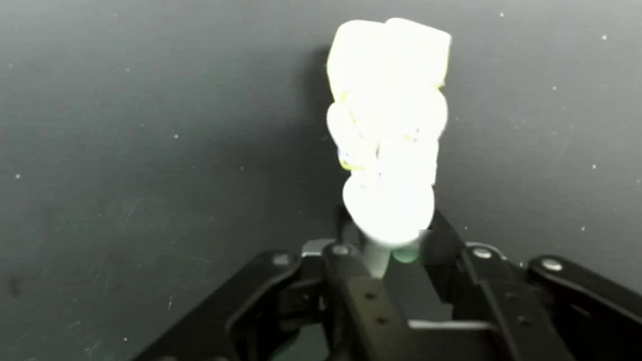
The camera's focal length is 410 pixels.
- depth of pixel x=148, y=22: 15.1 cm
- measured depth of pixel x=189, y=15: 15.2 cm
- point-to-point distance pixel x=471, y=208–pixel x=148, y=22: 15.8 cm
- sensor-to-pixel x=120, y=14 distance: 14.9 cm
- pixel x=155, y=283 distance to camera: 18.6 cm
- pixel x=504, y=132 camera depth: 18.3 cm
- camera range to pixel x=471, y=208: 19.3 cm
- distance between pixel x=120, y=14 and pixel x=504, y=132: 16.3 cm
